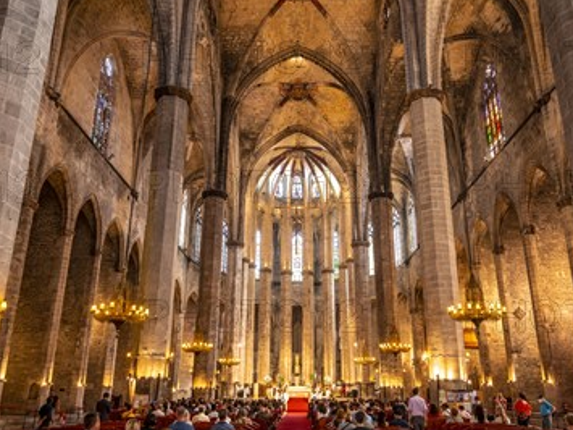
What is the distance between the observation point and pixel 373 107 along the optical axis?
91.0 ft

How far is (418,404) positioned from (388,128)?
1758cm

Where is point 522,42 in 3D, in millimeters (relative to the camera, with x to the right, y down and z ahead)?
(8918, -6482, 19279)

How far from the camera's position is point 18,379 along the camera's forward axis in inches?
690

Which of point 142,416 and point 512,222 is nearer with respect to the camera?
point 142,416

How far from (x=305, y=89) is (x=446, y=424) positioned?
24831 mm

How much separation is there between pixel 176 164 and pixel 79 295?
26.6 feet

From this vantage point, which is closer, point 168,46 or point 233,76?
point 168,46

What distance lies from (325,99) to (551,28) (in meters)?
24.8

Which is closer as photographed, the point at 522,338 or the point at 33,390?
the point at 33,390

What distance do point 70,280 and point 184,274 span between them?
39.9ft

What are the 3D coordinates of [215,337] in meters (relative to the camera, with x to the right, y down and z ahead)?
(-3.41, 5.89, 24.53)

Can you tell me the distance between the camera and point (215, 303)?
23932 mm

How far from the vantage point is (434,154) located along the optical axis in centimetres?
1638

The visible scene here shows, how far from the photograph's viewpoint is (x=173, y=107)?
57.1ft

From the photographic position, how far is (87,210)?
70.2 ft

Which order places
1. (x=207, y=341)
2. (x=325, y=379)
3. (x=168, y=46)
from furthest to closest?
1. (x=325, y=379)
2. (x=207, y=341)
3. (x=168, y=46)

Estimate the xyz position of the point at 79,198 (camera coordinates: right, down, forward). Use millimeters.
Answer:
(-7743, -618, 19422)

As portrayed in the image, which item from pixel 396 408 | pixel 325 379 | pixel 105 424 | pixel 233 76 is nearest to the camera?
pixel 105 424

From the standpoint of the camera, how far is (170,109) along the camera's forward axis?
1739cm

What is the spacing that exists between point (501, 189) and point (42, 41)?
59.8ft

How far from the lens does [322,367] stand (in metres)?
43.5

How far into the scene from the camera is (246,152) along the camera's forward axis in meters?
35.4
